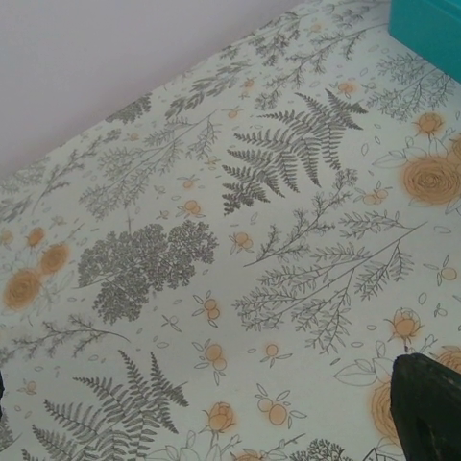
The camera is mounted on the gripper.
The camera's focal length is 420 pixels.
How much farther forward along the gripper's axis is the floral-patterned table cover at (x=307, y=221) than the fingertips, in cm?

23.5 centimeters from the fingertips.

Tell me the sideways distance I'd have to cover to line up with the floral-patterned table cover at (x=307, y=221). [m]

Estimate: 0.093 meters right.

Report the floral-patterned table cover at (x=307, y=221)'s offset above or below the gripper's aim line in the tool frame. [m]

Move the gripper 0.063 meters down.

